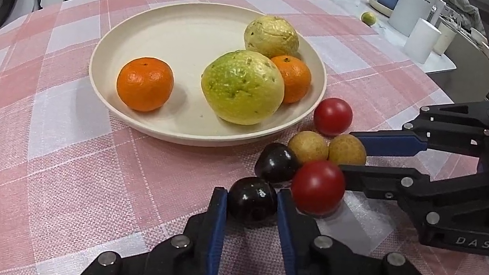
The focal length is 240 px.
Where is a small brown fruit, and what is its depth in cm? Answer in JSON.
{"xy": [347, 149], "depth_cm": 14.5}
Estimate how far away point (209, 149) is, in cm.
15.5
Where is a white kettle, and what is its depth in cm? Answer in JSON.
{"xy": [417, 3], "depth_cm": 65.5}
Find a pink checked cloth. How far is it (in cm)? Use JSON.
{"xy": [75, 185], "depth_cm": 11.6}
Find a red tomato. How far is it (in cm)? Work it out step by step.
Pixel: (318, 187)
Endpoints: (290, 188), (345, 188)
Apparent span = 345 − 290 = 55 px
Physical span ≈ 3.1 cm
Distance from the camera = focal length × physical span ÷ apparent span = 240 × 3.1 ÷ 55 = 13.5 cm
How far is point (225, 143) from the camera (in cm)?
13.2
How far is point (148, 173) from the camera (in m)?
0.134
